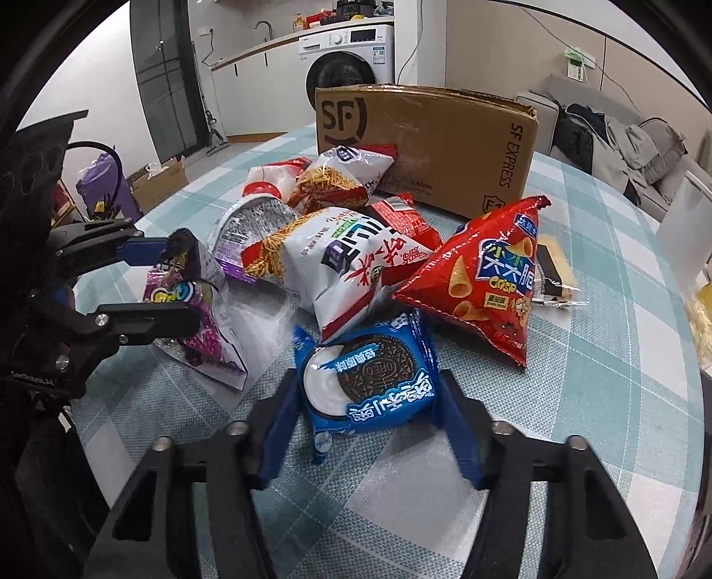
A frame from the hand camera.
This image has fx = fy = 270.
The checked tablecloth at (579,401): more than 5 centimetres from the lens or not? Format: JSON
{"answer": true}
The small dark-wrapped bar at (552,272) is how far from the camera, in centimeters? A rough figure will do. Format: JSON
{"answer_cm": 16}
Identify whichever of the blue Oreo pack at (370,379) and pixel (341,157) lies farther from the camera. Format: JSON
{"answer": "pixel (341,157)"}
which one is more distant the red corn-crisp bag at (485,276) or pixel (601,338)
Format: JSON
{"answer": "pixel (601,338)"}
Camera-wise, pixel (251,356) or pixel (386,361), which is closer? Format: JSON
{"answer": "pixel (386,361)"}
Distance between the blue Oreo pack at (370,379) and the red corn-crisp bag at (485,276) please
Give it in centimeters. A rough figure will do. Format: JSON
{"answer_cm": 7}
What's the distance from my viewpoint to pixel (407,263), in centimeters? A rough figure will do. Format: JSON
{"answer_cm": 13}
